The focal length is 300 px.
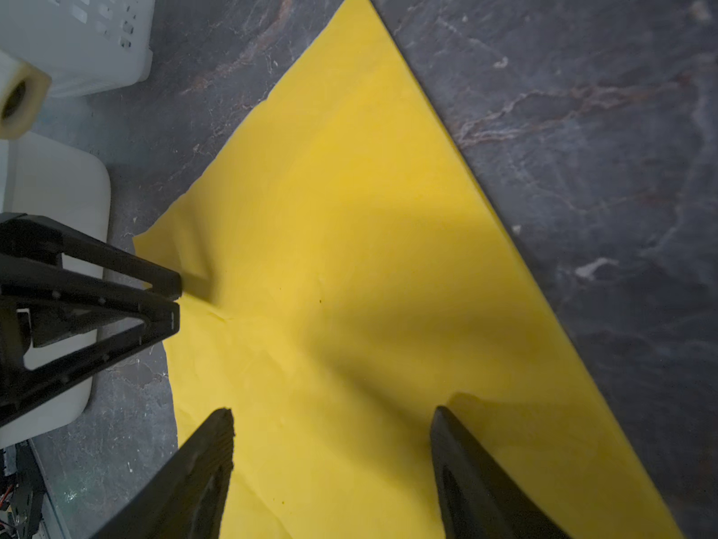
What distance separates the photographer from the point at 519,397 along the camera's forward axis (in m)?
0.090

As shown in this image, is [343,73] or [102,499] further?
[102,499]

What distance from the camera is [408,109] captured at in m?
0.108

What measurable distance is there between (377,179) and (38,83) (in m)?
0.159

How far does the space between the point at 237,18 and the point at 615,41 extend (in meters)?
0.177

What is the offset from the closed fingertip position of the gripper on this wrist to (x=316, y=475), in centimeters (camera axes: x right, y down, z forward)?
(-0.8, 3.0, 2.6)

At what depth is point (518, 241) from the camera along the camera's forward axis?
0.305 ft

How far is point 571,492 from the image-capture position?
8.5cm

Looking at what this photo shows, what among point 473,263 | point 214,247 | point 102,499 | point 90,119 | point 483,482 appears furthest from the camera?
point 90,119

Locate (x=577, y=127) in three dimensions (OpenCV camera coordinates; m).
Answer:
(0.059, -0.036, 0.087)

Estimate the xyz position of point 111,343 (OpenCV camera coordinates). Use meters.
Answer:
(-0.113, 0.031, 0.128)

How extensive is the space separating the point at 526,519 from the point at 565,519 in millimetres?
36

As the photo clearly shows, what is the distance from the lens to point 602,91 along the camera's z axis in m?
0.084

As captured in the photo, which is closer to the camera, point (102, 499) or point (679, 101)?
point (679, 101)

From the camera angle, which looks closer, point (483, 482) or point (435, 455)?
point (483, 482)

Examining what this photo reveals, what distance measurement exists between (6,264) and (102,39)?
6.58 inches

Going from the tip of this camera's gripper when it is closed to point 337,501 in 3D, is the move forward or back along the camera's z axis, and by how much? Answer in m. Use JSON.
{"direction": "forward", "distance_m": 0.021}

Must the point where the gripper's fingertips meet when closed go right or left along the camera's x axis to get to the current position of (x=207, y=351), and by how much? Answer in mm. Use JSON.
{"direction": "left", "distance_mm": 73}

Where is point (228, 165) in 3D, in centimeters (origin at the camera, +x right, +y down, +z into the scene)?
(-7.2, -5.3, 15.8)

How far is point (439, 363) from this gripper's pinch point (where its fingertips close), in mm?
40

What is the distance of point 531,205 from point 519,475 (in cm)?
7.1

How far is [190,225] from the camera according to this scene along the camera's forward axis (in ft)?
0.570

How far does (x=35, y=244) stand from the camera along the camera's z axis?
5.44 inches

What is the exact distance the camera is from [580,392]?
84 millimetres

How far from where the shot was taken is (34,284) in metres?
0.102

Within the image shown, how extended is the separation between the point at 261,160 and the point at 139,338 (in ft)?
0.322

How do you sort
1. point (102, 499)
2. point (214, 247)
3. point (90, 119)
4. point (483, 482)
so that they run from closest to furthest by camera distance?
point (483, 482), point (214, 247), point (102, 499), point (90, 119)
